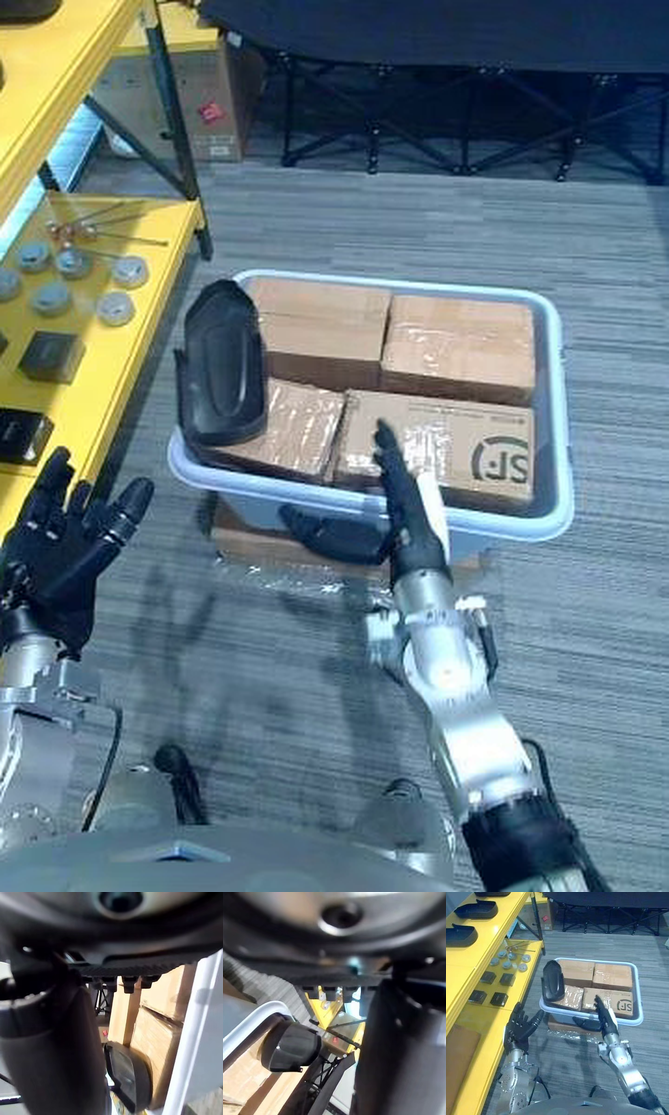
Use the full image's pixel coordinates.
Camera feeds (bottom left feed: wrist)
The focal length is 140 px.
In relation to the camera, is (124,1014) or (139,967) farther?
(124,1014)

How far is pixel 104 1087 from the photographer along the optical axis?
81 mm

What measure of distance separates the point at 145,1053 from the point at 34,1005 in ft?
1.119

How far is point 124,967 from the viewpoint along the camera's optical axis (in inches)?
2.77

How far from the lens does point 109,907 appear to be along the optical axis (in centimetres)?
4.2

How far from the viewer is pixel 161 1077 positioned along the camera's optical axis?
0.299m

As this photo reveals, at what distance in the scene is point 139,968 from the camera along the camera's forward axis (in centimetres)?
7.2

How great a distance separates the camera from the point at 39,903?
4.1cm

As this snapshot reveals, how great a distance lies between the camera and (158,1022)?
1.047ft

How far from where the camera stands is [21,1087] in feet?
0.188

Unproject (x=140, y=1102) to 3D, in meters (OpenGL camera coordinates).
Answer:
(0.062, -0.210, -0.296)

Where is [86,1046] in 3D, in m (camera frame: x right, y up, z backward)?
(-0.011, -0.020, -0.065)

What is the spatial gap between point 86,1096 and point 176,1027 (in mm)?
260

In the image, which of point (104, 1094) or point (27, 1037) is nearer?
point (27, 1037)

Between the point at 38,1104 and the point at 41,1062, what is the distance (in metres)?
0.023

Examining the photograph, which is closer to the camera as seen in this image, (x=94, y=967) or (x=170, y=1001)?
(x=94, y=967)

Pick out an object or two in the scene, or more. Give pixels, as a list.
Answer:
- housing [125,1078]

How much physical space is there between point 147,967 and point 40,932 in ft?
0.159
